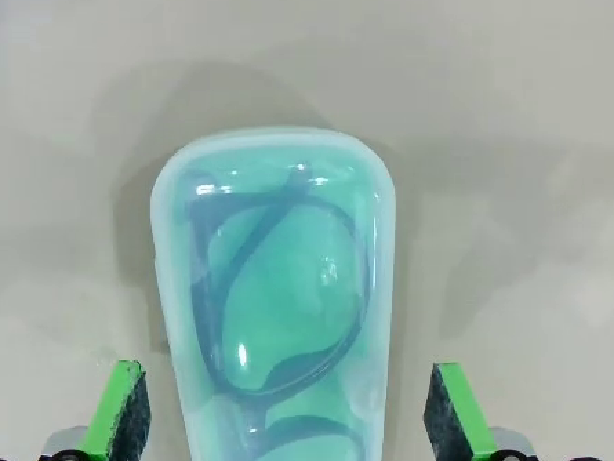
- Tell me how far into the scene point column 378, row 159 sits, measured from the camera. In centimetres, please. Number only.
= 14.2
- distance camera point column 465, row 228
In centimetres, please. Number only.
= 15.4
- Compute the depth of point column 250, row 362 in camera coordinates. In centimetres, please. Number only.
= 13.6
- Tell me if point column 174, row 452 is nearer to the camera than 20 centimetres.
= Yes
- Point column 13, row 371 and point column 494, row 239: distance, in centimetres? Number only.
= 17.4
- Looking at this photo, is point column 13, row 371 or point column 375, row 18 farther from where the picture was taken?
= point column 13, row 371
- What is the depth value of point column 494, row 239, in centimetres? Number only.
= 15.6
